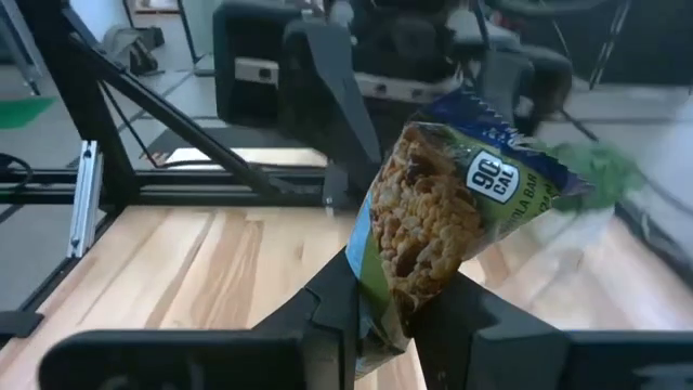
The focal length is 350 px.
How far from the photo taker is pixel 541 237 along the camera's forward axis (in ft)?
1.447

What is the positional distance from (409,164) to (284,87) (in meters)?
0.115

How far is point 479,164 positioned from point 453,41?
14.1 centimetres

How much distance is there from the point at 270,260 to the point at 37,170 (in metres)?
0.431

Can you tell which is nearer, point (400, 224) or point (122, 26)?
point (400, 224)

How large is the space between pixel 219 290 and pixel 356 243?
349mm

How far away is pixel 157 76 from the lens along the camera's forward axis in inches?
130.62

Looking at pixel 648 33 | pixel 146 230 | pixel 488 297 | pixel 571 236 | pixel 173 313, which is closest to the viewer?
pixel 488 297

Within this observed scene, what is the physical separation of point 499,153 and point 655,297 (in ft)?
1.490

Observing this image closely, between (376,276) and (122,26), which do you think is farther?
(122,26)

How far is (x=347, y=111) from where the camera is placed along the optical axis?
14.8 centimetres

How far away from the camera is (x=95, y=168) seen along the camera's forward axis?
45.8 cm

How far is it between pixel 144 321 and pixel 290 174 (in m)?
0.279

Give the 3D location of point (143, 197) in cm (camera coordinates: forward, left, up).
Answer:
(51.4, 30.1, -0.1)

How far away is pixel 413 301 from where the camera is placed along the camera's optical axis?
0.077 m

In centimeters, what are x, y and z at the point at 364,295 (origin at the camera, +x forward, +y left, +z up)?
(8.2, -0.4, -2.3)

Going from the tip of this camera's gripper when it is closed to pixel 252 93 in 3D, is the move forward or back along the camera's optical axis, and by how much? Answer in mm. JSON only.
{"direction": "forward", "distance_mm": 66}

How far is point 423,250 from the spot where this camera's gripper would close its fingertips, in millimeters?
36

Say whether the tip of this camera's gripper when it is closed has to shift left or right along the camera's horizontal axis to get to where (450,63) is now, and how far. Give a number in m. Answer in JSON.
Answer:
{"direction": "right", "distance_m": 0.044}

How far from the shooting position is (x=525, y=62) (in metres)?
0.176

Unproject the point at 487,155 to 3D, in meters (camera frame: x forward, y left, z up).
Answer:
(0.073, -0.029, 0.009)

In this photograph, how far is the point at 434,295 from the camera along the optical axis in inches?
3.02

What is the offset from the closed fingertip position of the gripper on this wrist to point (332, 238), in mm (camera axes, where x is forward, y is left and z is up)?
(354, 31, -37)

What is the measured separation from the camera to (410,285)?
7.6 cm

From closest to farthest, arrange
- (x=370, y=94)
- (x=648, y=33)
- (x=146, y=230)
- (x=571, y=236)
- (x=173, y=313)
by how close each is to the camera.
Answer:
(x=370, y=94) → (x=173, y=313) → (x=571, y=236) → (x=146, y=230) → (x=648, y=33)

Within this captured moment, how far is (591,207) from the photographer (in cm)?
38.7

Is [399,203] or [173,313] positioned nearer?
[399,203]
